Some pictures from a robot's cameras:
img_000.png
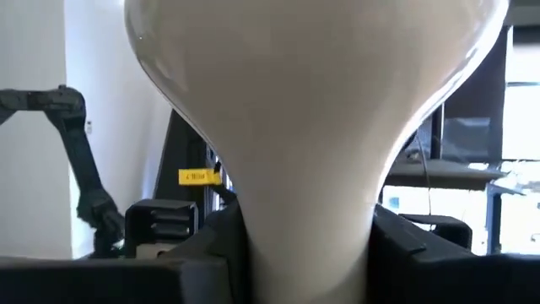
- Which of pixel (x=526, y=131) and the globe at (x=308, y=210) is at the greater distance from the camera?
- pixel (x=526, y=131)
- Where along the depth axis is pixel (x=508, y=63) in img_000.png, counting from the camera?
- 9.4 ft
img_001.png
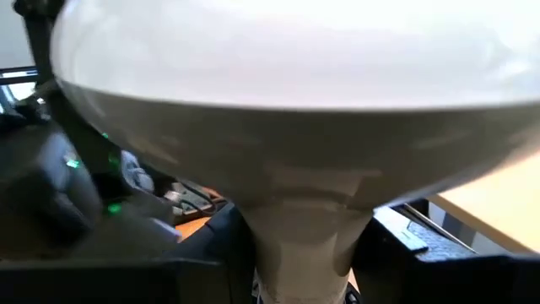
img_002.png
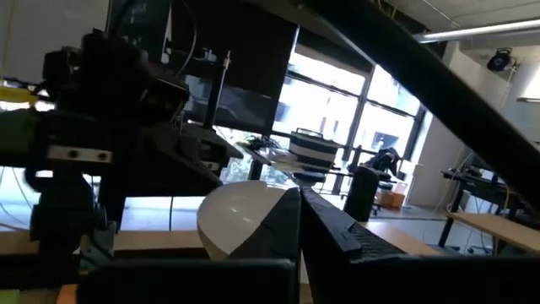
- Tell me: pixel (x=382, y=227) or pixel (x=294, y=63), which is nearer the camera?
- pixel (x=382, y=227)
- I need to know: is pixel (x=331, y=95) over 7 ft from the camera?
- yes
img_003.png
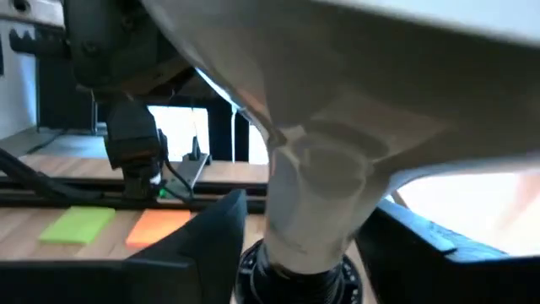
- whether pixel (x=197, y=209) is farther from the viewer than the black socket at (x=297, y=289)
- yes
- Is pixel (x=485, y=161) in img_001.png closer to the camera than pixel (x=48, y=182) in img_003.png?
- yes
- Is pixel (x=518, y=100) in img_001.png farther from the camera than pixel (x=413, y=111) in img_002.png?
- no
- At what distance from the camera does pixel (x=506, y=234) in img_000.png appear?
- 7.3 ft
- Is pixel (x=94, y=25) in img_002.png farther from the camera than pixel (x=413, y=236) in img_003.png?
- yes
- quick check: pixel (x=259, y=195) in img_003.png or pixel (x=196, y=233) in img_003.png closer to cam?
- pixel (x=196, y=233) in img_003.png
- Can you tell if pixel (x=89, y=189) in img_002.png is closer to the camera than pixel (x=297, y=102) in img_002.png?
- yes
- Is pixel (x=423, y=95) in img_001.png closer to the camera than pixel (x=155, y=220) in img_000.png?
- yes
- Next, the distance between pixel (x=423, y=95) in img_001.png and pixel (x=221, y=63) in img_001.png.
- 0.1 ft
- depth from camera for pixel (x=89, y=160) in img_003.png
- 2.0 ft
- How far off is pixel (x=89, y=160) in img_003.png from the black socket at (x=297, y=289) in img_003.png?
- 2.2 ft
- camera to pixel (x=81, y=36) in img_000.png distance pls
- 7.2 ft
